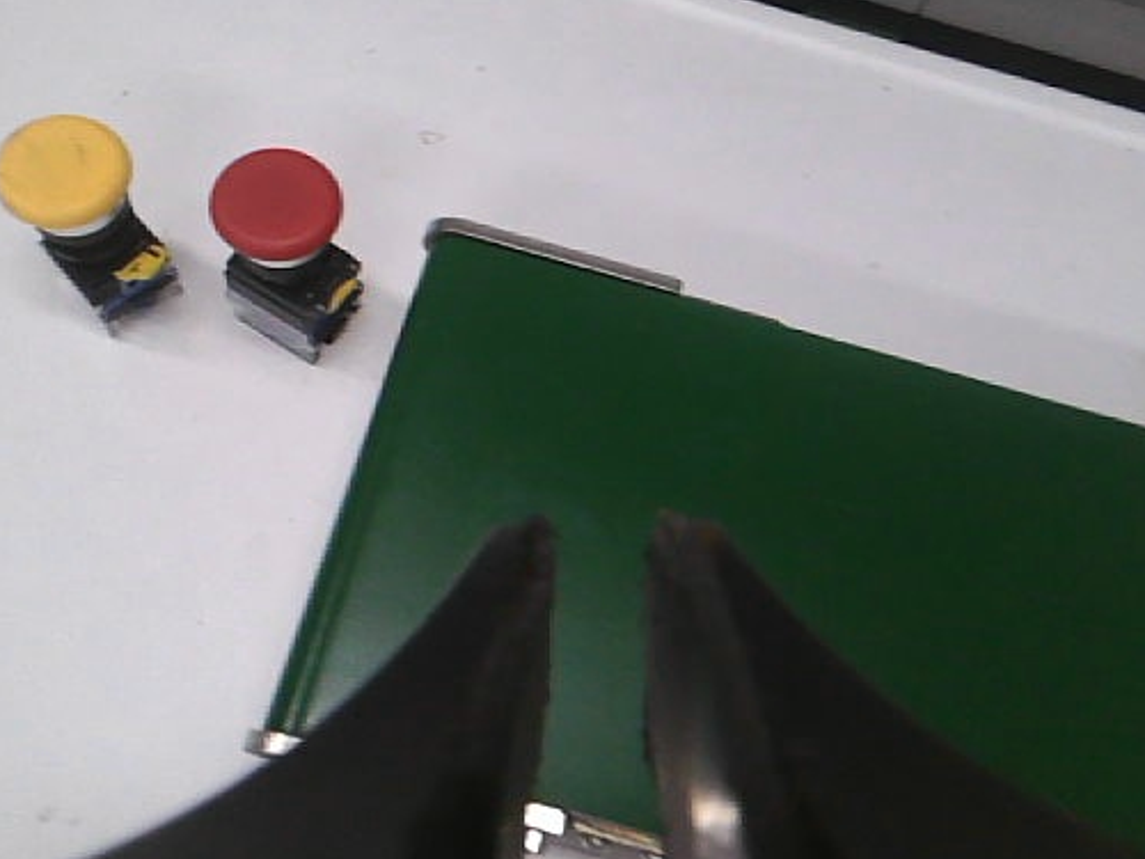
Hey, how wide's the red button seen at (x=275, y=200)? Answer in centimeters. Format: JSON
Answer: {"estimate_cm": 3.7}
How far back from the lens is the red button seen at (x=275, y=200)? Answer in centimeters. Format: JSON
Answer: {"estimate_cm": 33.6}
